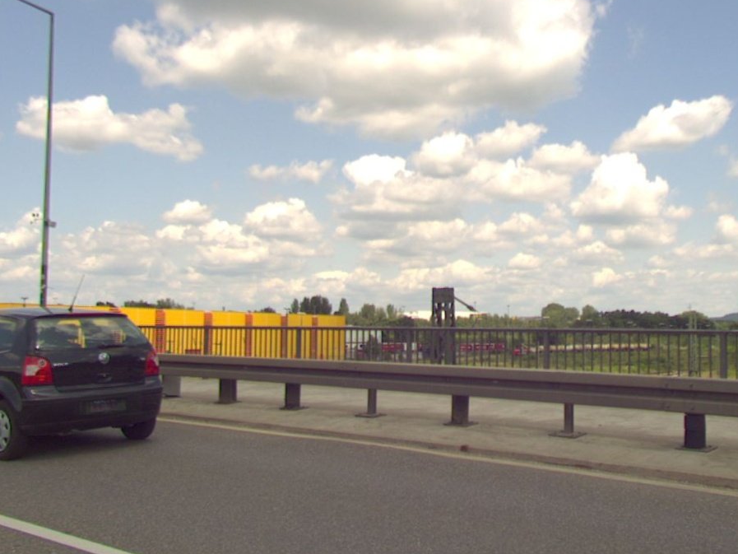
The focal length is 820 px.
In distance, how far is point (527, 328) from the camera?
1144cm

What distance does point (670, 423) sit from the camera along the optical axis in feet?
28.7

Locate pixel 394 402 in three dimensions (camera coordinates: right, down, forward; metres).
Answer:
(0.36, 1.67, 11.16)

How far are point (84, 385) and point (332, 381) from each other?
3210mm

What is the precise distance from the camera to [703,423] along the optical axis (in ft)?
28.5

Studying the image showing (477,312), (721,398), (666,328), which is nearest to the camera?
(721,398)

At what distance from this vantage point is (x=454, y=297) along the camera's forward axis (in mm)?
16872

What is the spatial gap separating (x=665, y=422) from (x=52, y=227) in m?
16.0

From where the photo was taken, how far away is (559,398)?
7.74 m

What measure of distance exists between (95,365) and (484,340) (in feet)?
20.3

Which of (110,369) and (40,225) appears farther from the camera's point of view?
(40,225)

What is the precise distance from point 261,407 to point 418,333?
9.60 feet

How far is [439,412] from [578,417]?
1740mm

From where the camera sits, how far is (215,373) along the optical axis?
27.5 ft

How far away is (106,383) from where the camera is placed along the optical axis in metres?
7.51

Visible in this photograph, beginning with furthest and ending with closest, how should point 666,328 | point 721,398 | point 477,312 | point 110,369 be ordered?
point 477,312
point 666,328
point 110,369
point 721,398

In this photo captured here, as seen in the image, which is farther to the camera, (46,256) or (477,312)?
(46,256)

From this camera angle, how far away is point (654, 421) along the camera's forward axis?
886 centimetres

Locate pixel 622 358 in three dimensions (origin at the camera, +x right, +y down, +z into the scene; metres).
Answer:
(3.32, 1.04, 10.49)

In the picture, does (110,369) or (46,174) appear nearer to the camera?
(110,369)

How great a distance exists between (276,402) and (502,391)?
4472 millimetres

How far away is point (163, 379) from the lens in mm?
7792

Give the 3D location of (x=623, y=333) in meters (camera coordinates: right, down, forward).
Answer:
(3.32, 0.72, 10.47)
